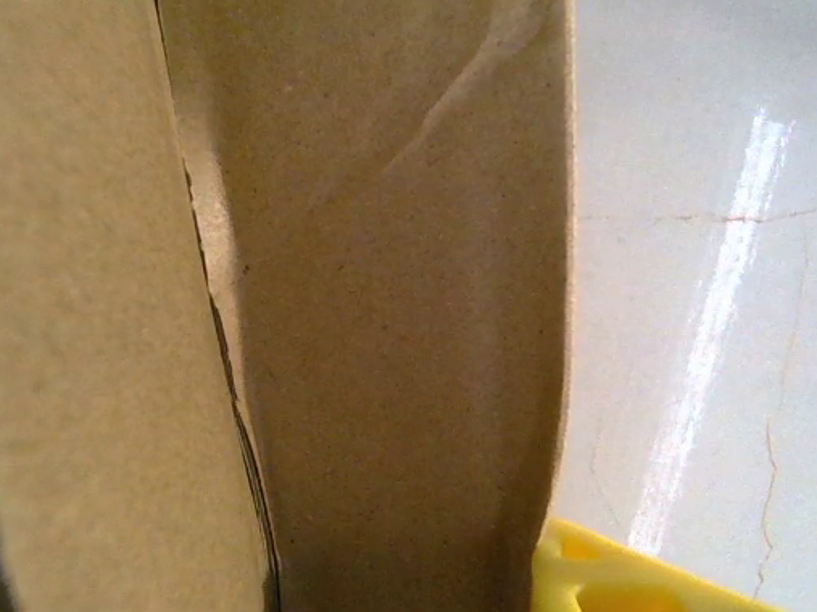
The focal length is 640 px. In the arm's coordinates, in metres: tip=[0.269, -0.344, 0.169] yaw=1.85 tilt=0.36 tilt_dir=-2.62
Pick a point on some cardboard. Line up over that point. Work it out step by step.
Cardboard: pixel (271, 500)
Going straight down, the gripper lands at: (388, 556)
Gap right in the picture ~ -0.014 m
Gap up in the picture ~ 0.011 m
Picture right, in the arm's axes = (cos(yaw), sin(yaw)) = (cos(1.85), sin(1.85)) = (-0.276, 0.961)
Picture up, in the arm's axes = (-sin(yaw), cos(yaw)) = (-0.961, -0.276)
Move = gap right * picture right + gap up * picture up = -0.014 * (-0.276, 0.961) + 0.011 * (-0.961, -0.276) = (-0.007, -0.016) m
New position = tip + move = (0.269, -0.344) + (-0.007, -0.016) = (0.262, -0.360) m
Length of the move = sqrt((-0.007)**2 + (-0.016)**2) = 0.017 m
Lined up before moving (within 0.02 m)? 0.017 < 0.02, so yes
